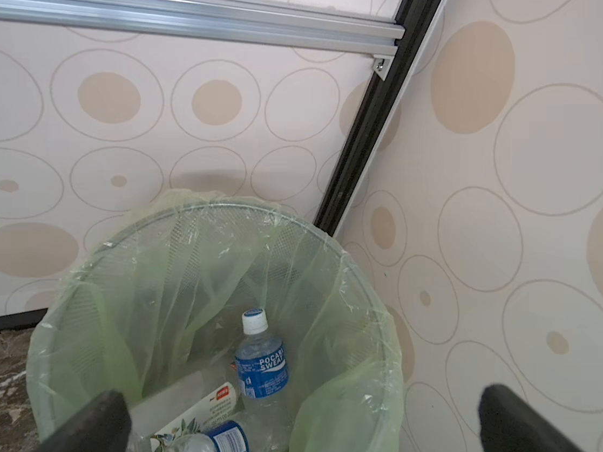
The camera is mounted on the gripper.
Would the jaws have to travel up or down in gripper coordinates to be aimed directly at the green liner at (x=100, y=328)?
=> To aim directly at the green liner at (x=100, y=328), the end effector must shift, in its own frame, down.
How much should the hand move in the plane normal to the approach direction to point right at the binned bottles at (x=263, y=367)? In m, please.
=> To line the gripper up with the binned bottles at (x=263, y=367) in its own frame, it should move 0.046 meters to the left and 0.280 meters down.
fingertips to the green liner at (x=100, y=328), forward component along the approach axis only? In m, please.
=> The axial distance from the jaws to the green liner at (x=100, y=328) is 0.166 meters.
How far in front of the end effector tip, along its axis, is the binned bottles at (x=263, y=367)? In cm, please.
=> To be level with the binned bottles at (x=263, y=367), the gripper must still advance 24.7 centimeters.
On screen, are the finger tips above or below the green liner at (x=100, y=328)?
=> In the 2D image, the finger tips are below the green liner at (x=100, y=328).
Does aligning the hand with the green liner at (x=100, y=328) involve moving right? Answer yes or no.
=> no
